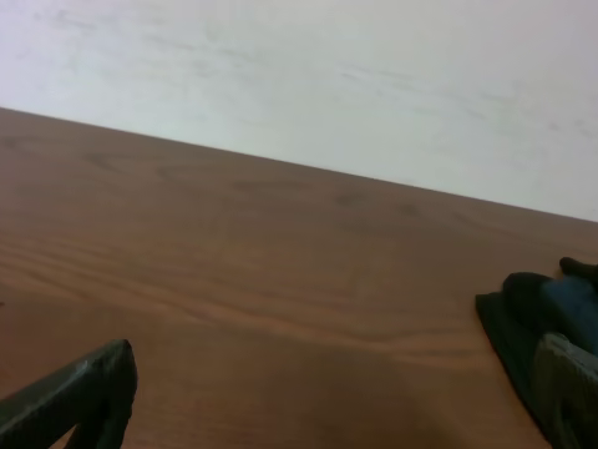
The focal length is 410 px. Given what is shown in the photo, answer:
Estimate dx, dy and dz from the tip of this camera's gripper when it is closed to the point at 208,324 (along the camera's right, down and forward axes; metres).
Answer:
(-0.077, 0.044, 0.230)

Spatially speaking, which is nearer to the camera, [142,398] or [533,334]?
[142,398]

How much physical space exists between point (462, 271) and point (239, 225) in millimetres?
249

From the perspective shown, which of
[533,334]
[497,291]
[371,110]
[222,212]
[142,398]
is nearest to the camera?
[142,398]

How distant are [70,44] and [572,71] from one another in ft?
2.198

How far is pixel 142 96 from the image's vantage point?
0.592 m

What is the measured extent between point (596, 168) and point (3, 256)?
0.709 metres

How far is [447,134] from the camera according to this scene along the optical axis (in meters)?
0.551

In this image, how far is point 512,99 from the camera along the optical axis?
51.7 cm

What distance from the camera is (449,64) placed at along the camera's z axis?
508mm

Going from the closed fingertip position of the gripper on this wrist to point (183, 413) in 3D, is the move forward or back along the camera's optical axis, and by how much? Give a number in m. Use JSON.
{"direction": "forward", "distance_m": 0.166}

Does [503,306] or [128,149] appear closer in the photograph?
[503,306]

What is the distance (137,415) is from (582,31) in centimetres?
61.2

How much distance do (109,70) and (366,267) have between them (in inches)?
17.87

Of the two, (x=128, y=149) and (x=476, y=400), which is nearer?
(x=476, y=400)

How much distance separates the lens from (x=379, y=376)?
302mm

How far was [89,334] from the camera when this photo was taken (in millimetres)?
303

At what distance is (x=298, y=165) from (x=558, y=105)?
36.7 centimetres

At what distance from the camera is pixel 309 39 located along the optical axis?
519mm

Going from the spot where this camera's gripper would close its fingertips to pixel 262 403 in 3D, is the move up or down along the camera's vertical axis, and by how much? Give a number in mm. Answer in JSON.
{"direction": "down", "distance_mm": 85}

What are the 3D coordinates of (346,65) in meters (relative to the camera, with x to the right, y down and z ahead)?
(0.064, -0.209, 0.528)

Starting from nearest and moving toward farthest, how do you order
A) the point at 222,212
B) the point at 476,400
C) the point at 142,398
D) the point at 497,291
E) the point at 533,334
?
the point at 142,398 → the point at 476,400 → the point at 533,334 → the point at 497,291 → the point at 222,212

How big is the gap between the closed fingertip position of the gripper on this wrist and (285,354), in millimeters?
224

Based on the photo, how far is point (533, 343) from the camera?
13.26 inches

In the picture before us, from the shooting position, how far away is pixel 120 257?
378 mm

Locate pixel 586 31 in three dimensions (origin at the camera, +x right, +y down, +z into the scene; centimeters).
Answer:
(35.6, -23.9, 46.8)

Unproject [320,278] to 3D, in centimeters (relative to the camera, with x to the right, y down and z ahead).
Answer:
(2.2, 5.2, 38.9)
